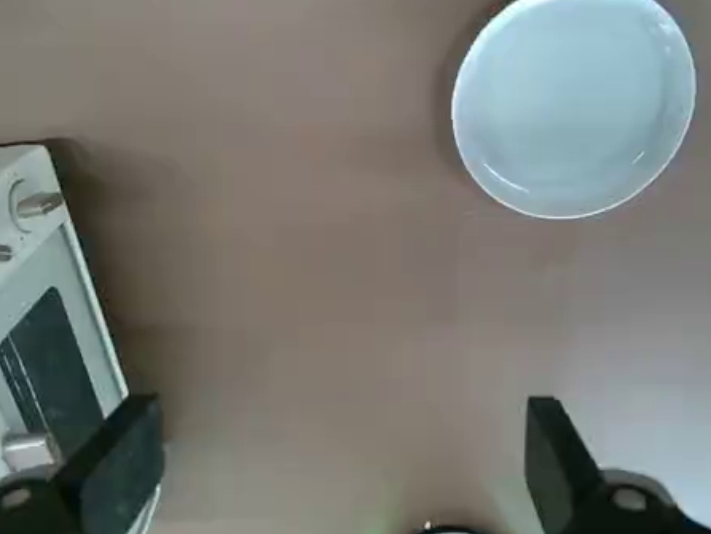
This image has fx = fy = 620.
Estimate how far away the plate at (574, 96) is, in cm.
47.3
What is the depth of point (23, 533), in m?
0.09
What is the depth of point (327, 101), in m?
0.49
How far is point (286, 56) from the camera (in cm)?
47.2
